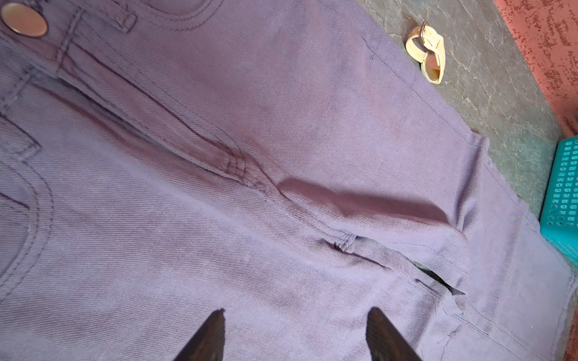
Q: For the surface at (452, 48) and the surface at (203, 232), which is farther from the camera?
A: The surface at (452, 48)
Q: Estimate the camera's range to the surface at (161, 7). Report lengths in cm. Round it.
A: 18 cm
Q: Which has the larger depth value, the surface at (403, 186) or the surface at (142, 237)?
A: The surface at (403, 186)
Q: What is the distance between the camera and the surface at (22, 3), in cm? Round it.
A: 15 cm
